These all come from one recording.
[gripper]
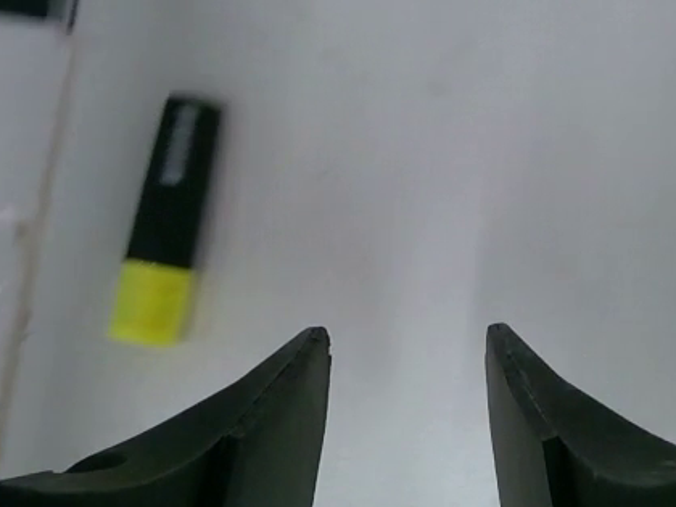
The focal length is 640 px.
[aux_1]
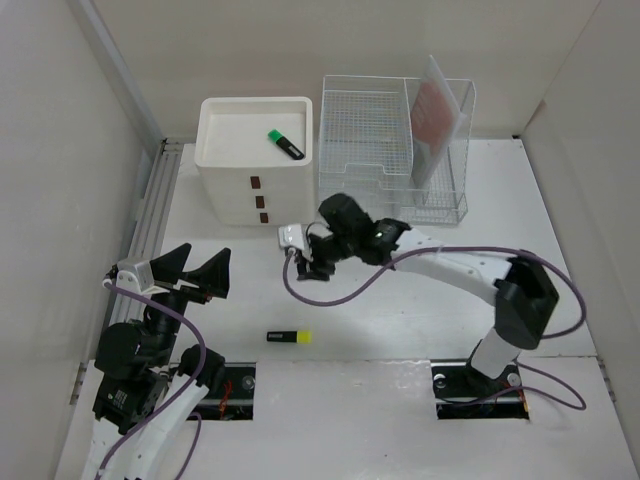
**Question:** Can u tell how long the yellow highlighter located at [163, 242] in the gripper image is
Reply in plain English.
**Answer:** That's around 10.6 cm.

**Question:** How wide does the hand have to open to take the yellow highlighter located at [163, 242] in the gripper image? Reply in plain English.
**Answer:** The yellow highlighter located at [163, 242] in the gripper image: about 2.6 cm.

